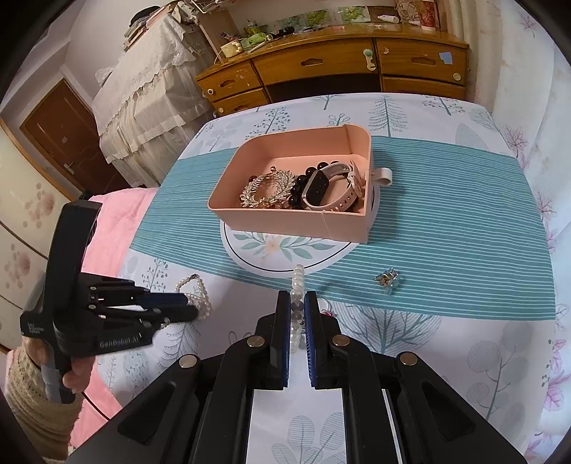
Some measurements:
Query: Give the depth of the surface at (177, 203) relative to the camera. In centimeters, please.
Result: About 34.8 centimeters
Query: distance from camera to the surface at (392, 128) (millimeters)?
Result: About 267 millimeters
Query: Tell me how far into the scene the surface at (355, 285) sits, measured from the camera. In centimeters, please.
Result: About 19.0 centimeters
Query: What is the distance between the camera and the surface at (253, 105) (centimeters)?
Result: About 89.0 centimeters
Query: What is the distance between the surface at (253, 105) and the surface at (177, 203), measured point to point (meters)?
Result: About 0.810 meters
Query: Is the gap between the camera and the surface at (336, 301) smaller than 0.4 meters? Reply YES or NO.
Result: YES
